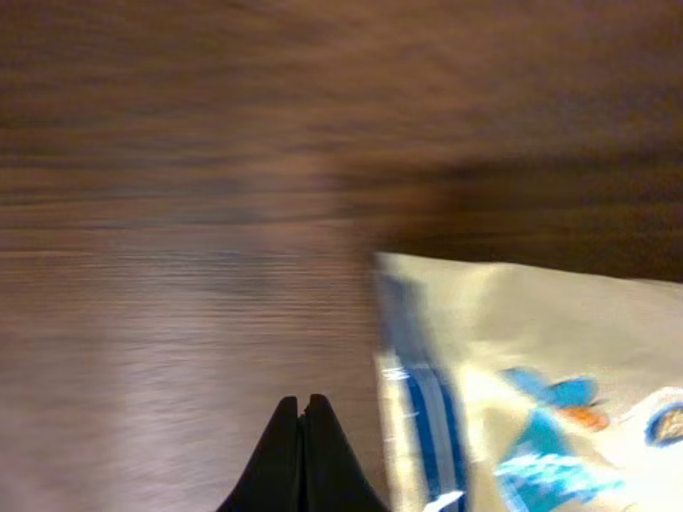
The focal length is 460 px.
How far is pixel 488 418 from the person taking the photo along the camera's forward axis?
0.10m

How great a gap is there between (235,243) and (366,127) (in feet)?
0.13

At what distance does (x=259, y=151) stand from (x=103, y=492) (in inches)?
5.07

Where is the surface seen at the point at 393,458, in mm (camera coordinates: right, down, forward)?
(14, 55, 127)

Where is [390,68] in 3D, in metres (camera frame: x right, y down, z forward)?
(0.009, -0.036, 0.091)

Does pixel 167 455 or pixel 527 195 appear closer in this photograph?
pixel 527 195

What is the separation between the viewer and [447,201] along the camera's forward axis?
3.93 inches

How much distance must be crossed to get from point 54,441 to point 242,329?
0.266 feet

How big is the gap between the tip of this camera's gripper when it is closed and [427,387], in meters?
0.03

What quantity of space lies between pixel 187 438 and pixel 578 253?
11.6 cm

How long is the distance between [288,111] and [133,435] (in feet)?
0.35

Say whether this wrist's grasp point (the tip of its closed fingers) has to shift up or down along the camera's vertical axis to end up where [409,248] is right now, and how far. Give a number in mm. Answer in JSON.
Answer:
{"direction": "up", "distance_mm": 36}

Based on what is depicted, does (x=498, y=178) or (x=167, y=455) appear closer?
(x=498, y=178)

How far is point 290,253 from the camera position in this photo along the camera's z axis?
0.11m

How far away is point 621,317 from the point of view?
93 mm

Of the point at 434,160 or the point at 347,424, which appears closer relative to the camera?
the point at 434,160

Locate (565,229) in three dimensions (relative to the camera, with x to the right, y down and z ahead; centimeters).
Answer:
(4.7, -0.6, 10.0)

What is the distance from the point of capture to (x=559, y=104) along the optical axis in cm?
9.1

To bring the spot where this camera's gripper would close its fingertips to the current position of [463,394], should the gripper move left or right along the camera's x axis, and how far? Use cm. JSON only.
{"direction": "right", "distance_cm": 3.4}

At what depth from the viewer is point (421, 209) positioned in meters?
0.10

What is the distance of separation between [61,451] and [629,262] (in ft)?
0.55

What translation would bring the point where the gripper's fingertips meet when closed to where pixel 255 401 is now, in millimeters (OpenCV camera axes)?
(-16, 6, 31)

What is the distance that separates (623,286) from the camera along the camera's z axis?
9.5cm

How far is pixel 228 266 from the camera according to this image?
110 mm

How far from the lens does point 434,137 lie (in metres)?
0.10
